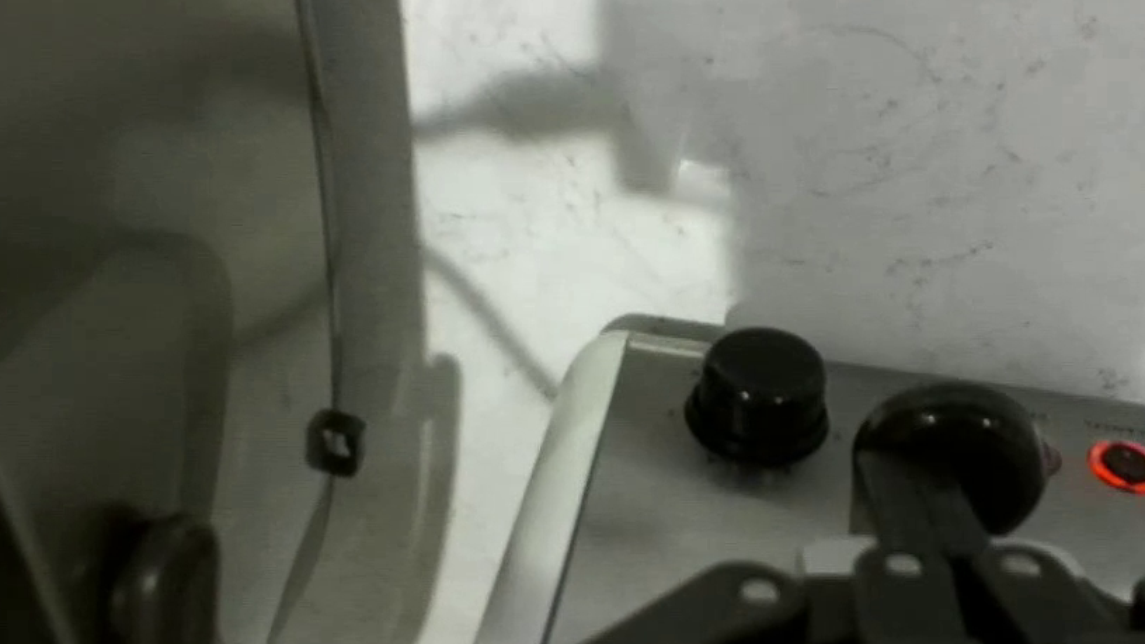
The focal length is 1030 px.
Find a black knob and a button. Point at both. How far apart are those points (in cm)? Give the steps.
Black knob: pixel (761, 394), depth ≈ 20.0 cm
Button: pixel (1128, 466), depth ≈ 21.5 cm
Difference in the image plane ≈ 7.9 cm
Depth difference = 21.5 - 20.0 = 1.5 cm
Straight-line distance = √(difference in the image plane² + depth difference²) = √(7.9² + 1.5²) = 8.0 cm
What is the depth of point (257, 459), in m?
0.20
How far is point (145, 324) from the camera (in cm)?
14.7
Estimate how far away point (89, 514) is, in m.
0.14
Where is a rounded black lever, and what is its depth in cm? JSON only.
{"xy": [992, 434], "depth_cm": 16.6}
